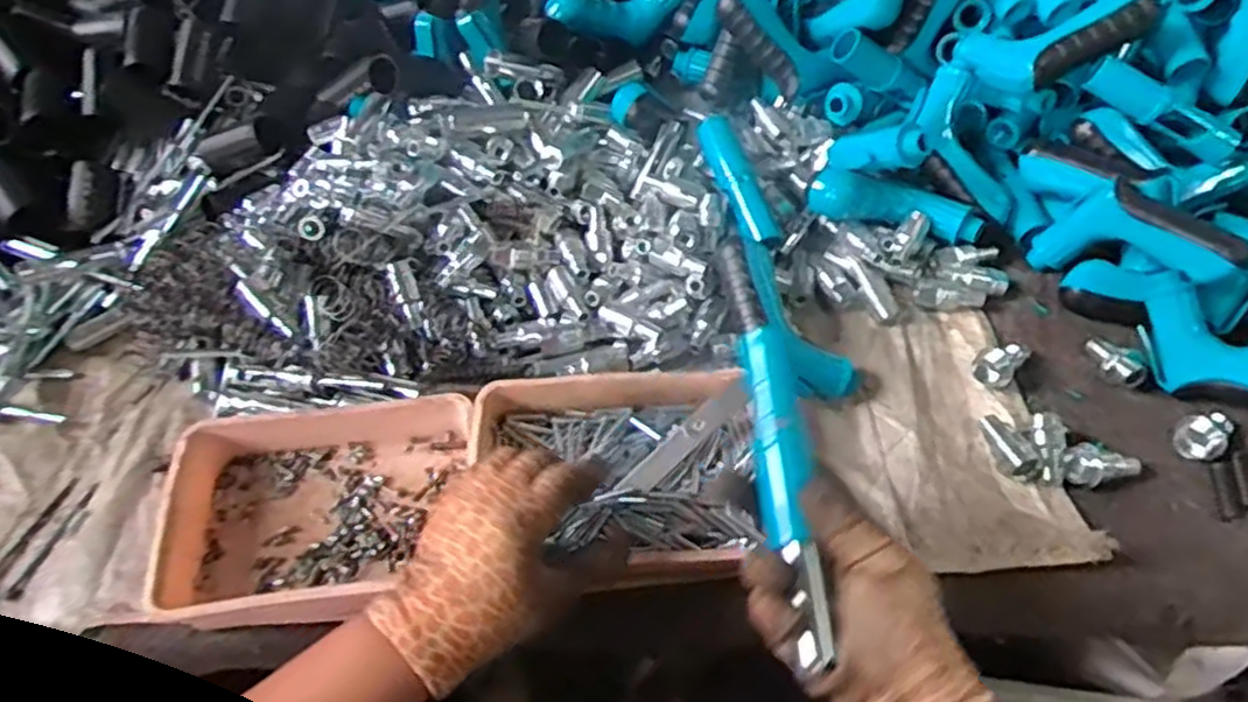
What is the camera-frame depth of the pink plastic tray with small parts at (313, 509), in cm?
54.1
